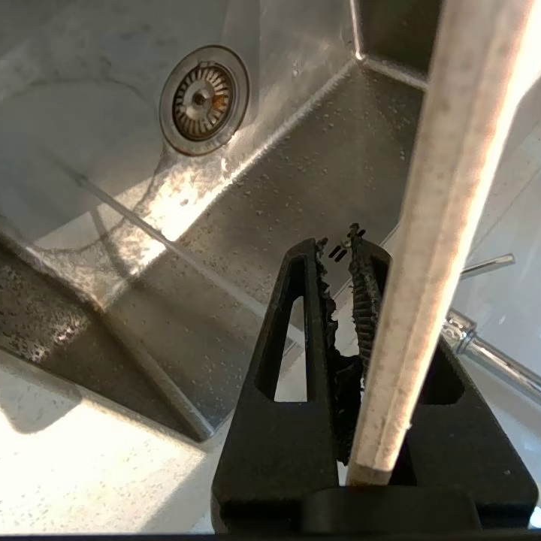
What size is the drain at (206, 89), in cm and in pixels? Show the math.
Real size ~ 11.7 cm
Edges: (188, 154), (219, 46)
Size in pixels = sqrt((219 - 188)**2 + (154 - 46)**2) = 112 px
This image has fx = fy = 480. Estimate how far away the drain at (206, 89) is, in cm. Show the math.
Depth = focal length * real size / size in pixels = 480 * 11.7 / 112 = 50.1 cm
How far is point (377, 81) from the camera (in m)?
0.628
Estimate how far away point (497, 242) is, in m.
0.607
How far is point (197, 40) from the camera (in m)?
0.471
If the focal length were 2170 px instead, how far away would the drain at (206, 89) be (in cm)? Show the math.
Depth = focal length * real size / size in pixels = 2170 * 11.7 / 112 = 226.7 cm
